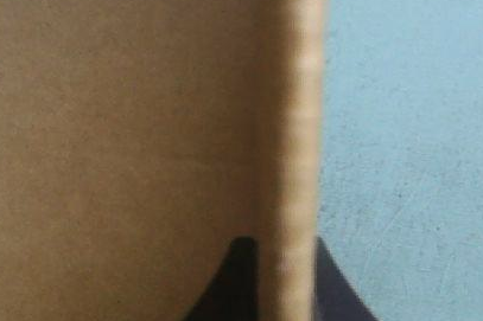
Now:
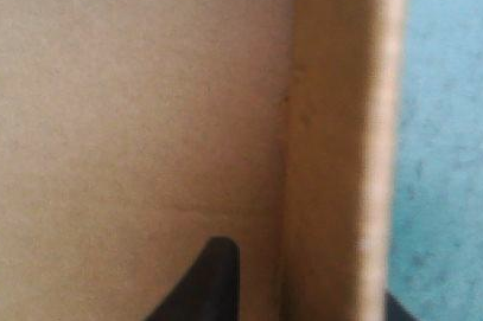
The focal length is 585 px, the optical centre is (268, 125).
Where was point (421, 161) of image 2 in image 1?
[326, 165]
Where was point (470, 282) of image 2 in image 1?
[348, 215]
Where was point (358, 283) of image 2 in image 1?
on the gripper
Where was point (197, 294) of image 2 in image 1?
on the gripper
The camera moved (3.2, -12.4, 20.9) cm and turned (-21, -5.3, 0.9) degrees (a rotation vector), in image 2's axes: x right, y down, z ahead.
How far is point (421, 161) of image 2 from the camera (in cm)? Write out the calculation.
Same point in image 1: (326, 165)
Lens distortion: small
With the camera's turn undone = (326, 165) rotated by (21, 5.3, -0.9) degrees = (385, -57)
Shift in y = -57 - 161 = -218 px
Pixels from centre = -57 - 125 = -182 px
Depth = (focal length * move down - pixels from centre * move ahead) / shift = (585 * (-12.4) - (-182) * 20.9) / (-218) = (-7254 - (-3803.8)) / (-218) = -3450.2 / (-218) = 15.8 cm
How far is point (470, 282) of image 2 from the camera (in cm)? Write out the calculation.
Same point in image 1: (348, 215)
Lens distortion: small
With the camera's turn undone = (348, 215) rotated by (21, 5.3, -0.9) degrees = (406, -4)
Shift in y = -4 - 282 = -286 px
Pixels from centre = -4 - 125 = -129 px
Depth = (focal length * move down - pixels from centre * move ahead) / shift = (585 * (-12.4) - (-129) * 20.9) / (-286) = (-7254 - (-2696.1)) / (-286) = -4557.9 / (-286) = 15.9 cm
